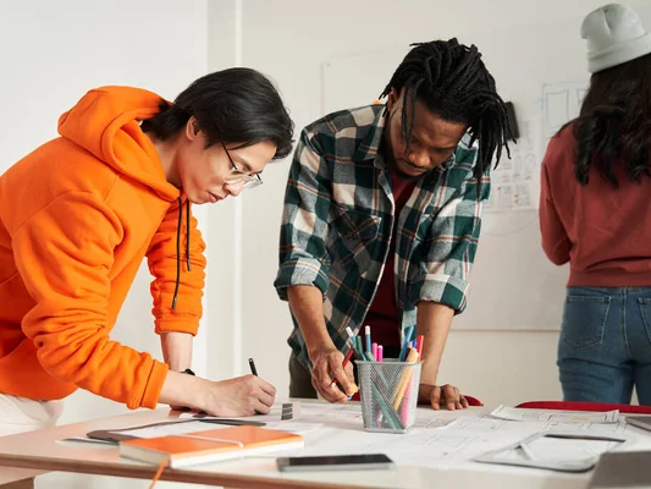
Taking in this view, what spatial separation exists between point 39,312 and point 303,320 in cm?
56

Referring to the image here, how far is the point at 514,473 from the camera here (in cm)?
82

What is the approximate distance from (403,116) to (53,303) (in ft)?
2.34

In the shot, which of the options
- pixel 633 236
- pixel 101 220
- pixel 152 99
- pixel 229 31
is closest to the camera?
pixel 101 220

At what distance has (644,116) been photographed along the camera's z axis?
6.19 feet

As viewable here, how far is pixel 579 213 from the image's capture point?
6.40 ft

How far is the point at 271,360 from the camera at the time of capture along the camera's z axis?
329 centimetres

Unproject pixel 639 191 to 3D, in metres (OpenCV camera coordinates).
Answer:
(0.75, -0.13, 1.88)

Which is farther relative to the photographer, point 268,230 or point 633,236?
point 268,230

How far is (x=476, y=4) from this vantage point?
9.83 ft

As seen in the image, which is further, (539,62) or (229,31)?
(229,31)

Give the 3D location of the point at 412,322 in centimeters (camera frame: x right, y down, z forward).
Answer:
(19, 17, 171)

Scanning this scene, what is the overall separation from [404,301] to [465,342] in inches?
52.0

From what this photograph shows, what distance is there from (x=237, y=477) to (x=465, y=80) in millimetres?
918

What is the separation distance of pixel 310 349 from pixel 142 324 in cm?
121

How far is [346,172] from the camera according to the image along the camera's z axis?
168 centimetres

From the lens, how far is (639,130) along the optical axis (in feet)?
6.13

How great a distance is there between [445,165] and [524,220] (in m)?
1.32

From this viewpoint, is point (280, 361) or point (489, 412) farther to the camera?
point (280, 361)

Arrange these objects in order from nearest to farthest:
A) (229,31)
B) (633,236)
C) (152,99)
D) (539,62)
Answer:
(152,99)
(633,236)
(539,62)
(229,31)

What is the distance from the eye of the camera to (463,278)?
1.65 metres

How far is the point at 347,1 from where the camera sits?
326 centimetres

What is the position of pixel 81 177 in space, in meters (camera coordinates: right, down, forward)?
(-0.37, -0.10, 1.20)
